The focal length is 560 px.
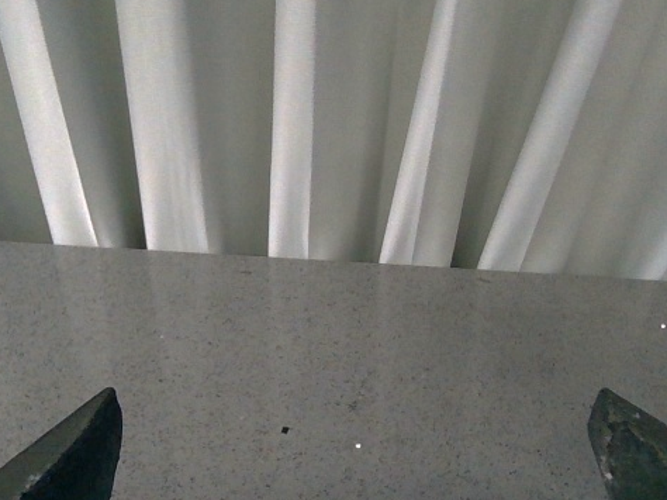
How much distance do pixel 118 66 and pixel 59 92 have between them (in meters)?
0.069

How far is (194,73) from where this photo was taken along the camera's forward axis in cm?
57.4

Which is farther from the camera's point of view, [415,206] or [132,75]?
[415,206]

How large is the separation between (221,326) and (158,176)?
19.4 cm

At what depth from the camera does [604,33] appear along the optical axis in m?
0.537

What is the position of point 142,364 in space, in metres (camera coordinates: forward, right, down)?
(0.494, -0.173, 0.103)

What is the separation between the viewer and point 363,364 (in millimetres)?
517

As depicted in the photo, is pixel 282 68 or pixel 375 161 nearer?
pixel 282 68

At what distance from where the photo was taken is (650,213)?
26.35 inches

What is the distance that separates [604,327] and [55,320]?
56.4cm

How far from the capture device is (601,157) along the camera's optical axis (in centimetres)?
62.3

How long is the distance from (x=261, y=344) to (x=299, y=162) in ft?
0.657

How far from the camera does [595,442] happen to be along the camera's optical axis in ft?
0.330

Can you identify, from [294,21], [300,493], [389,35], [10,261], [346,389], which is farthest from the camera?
[10,261]

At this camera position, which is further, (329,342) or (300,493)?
(329,342)

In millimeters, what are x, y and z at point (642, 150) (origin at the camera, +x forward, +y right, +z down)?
(634, 333, -107)

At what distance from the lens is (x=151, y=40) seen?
0.548 metres

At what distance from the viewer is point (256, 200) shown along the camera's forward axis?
26.51 inches

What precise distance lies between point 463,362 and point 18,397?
39.5cm

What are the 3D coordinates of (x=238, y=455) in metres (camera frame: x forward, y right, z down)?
(0.410, -0.072, 0.155)

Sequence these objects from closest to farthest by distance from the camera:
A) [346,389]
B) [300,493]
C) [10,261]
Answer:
[300,493], [346,389], [10,261]

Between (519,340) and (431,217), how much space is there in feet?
0.556

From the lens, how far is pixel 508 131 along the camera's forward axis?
2.091 ft
